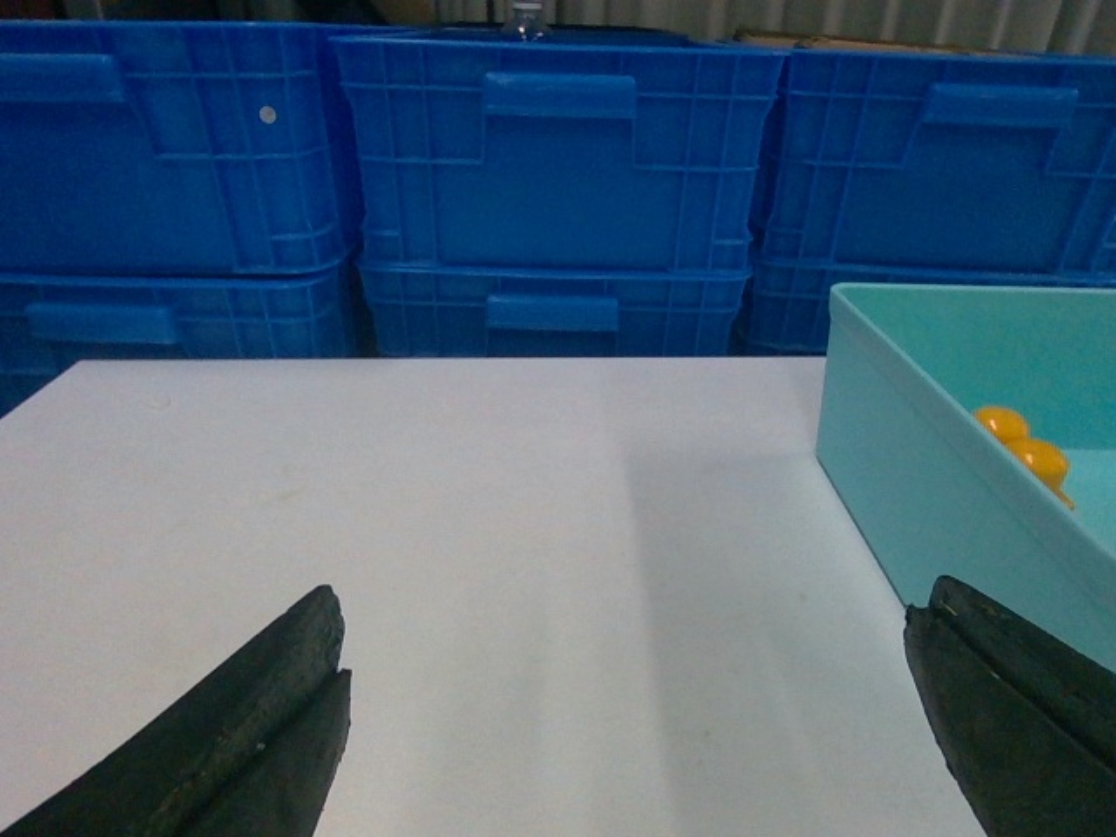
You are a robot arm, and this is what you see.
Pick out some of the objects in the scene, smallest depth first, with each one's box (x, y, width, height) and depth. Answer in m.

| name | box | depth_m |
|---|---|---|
| orange plastic object | [1006, 438, 68, 71] | 0.311 |
| orange plastic object | [975, 406, 56, 39] | 0.334 |
| blue plastic crate | [0, 21, 366, 255] | 0.455 |
| blue plastic crate | [335, 30, 448, 240] | 0.496 |
| blue plastic crate | [0, 263, 356, 150] | 0.505 |
| blue plastic crate | [757, 49, 359, 223] | 0.535 |
| blue plastic crate | [361, 265, 385, 92] | 0.557 |
| blue plastic crate | [743, 256, 373, 100] | 0.592 |

